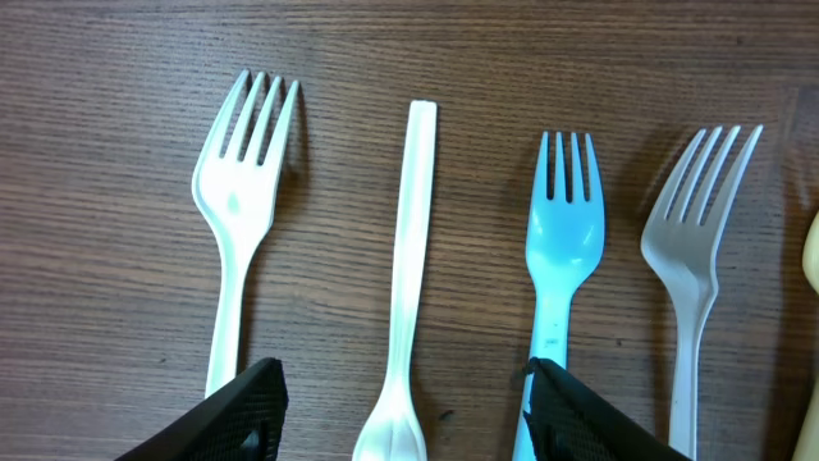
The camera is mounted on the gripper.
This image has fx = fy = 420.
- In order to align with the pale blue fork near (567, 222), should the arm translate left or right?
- Right.
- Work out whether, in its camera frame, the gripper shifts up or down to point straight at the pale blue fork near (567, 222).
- Up.
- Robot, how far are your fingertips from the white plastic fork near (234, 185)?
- Approx. 85 mm.
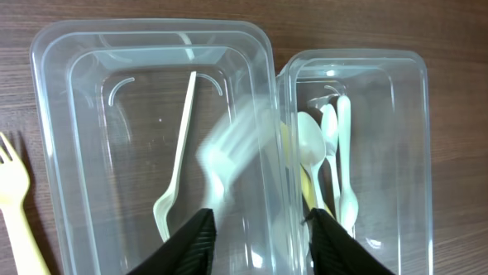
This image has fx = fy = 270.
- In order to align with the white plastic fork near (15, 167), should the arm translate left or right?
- Left.
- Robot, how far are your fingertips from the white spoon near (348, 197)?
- Approx. 245 mm.
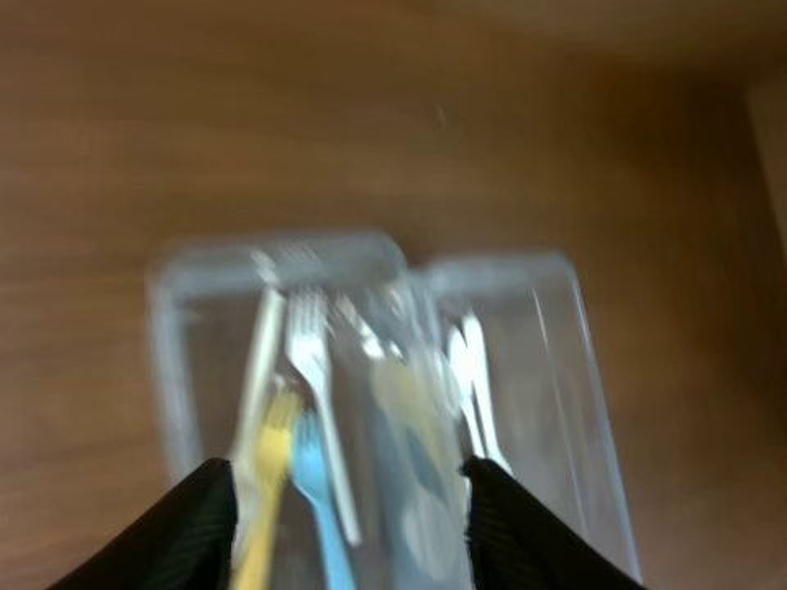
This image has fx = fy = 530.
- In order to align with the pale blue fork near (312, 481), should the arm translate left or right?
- Left.
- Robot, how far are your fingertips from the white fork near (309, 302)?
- Approx. 276 mm.
